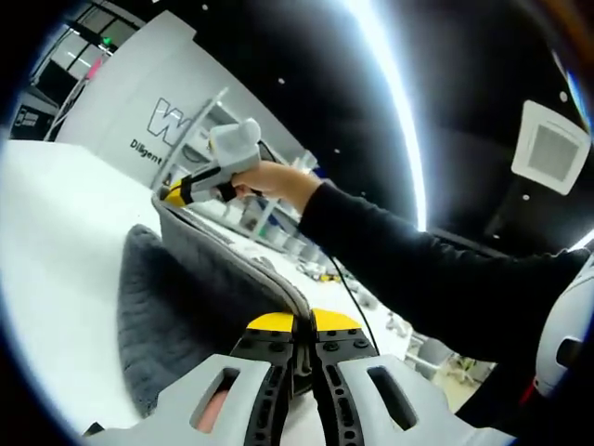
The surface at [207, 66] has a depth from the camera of 196 centimetres.
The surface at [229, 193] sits 29 centimetres from the camera.
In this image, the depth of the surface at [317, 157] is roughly 397 centimetres.
